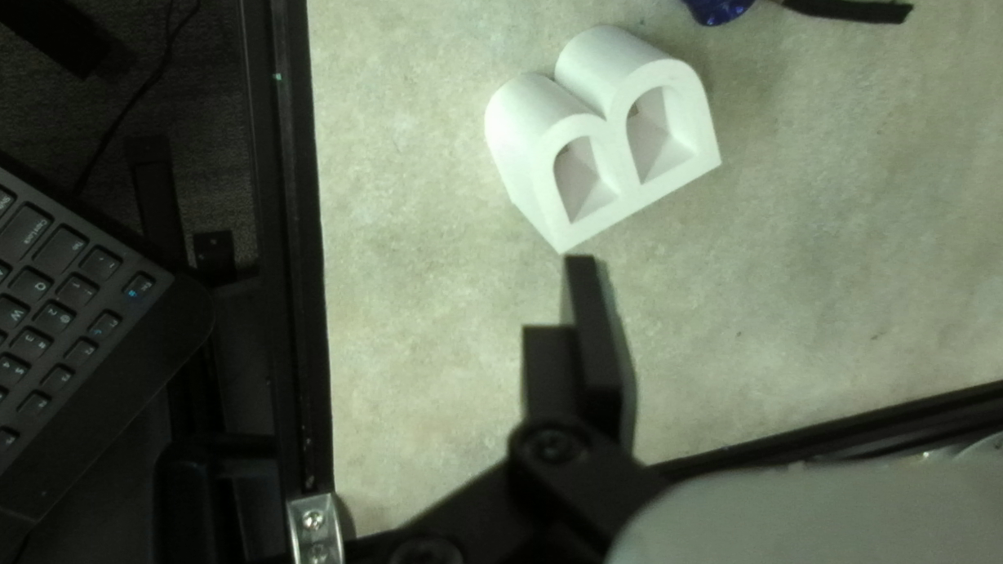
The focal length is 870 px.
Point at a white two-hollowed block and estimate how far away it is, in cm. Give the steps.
Position in the image: (601, 140)
Opposite edges: (559, 57), (643, 208)
Size in the image = √((643 − 559)² + (208 − 57)²) = 173 px
Actual size ≈ 5.8 cm
Distance from the camera = focal length × actual size / size in the image = 870 × 5.8 / 173 = 29.2 cm
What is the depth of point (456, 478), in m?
0.379
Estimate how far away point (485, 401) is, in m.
0.363
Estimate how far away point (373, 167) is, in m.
0.293
